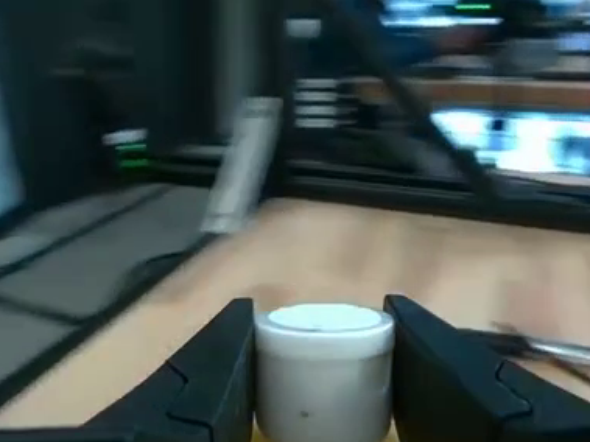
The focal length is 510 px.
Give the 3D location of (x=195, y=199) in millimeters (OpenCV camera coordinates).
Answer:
(-113, -24, 574)

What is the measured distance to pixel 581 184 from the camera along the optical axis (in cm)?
51.4

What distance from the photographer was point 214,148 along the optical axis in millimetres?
675

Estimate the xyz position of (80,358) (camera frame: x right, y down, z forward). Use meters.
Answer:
(-0.128, 0.082, 0.294)

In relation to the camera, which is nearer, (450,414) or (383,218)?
(450,414)

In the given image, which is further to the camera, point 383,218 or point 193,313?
point 383,218

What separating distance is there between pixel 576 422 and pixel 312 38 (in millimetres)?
480

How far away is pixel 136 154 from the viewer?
65.1 cm

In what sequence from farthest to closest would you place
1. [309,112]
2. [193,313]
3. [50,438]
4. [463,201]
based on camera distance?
[309,112] > [463,201] > [193,313] > [50,438]

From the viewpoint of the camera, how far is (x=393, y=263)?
412 mm

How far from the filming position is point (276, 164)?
1.799 feet

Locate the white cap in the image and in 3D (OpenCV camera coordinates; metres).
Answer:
(324, 366), at (0.005, 0.024, 0.083)

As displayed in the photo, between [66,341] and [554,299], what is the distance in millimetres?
329

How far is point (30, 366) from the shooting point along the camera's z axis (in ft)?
0.942

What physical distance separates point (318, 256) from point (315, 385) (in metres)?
0.347

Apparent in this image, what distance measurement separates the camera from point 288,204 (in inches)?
21.58

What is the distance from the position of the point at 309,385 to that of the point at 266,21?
1.513 feet

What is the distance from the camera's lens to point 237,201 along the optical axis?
492 millimetres
